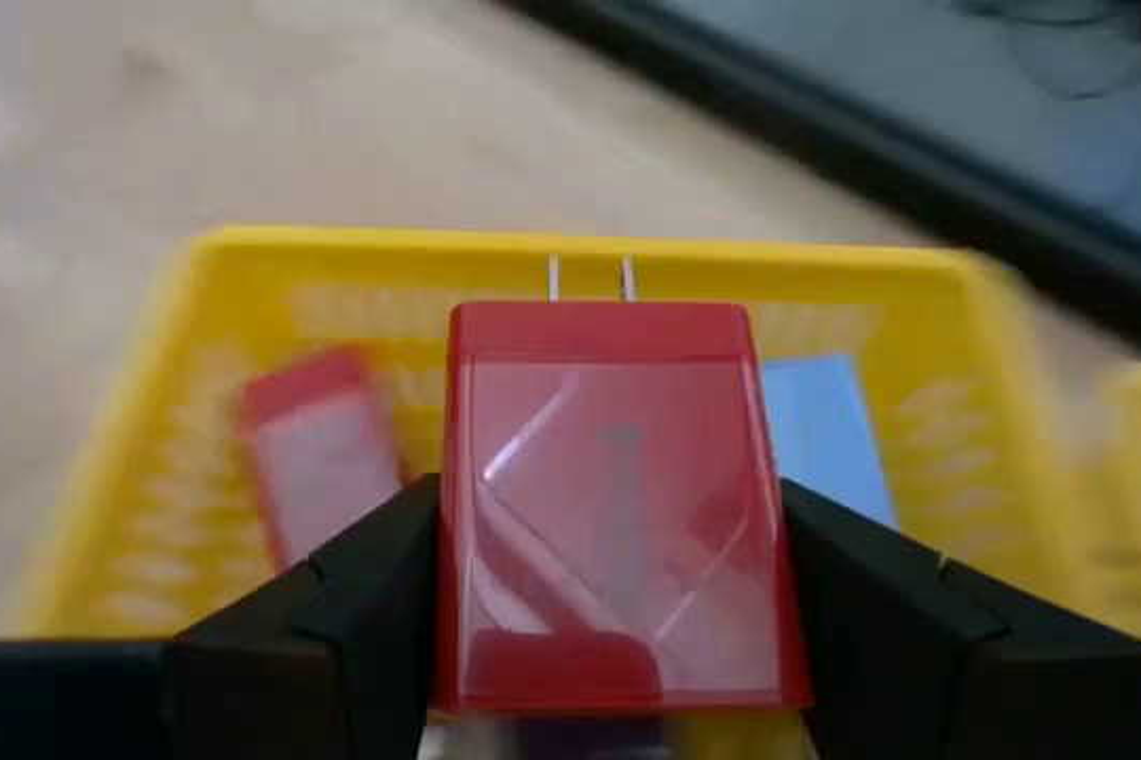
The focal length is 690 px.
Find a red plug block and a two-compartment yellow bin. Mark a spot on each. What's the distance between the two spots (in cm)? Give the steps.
Red plug block: at (620, 592), depth ≈ 7.8 cm
Two-compartment yellow bin: at (151, 556), depth ≈ 10.9 cm
Difference across the image ≈ 7.1 cm
Depth difference = 10.9 - 7.8 = 3.1 cm
Total distance = √(difference across the image² + depth difference²) = √(7.1² + 3.1²) = 7.7 cm
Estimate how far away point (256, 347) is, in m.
0.132
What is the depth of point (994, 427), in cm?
10.4
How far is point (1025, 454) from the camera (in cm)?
10.0
